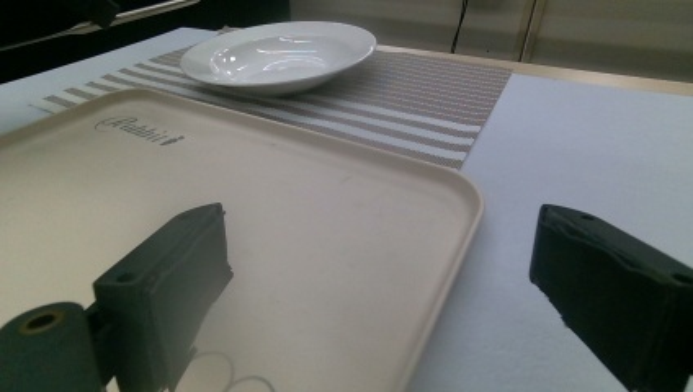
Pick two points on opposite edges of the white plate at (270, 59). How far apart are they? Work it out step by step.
Real span ≈ 19.4 cm
Opposite edges: (180, 66), (371, 51)
Span in the image = √((371 - 180)² + (66 - 51)²) = 192 px
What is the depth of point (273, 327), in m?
0.163
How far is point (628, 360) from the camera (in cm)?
7.0
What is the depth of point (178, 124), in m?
0.322
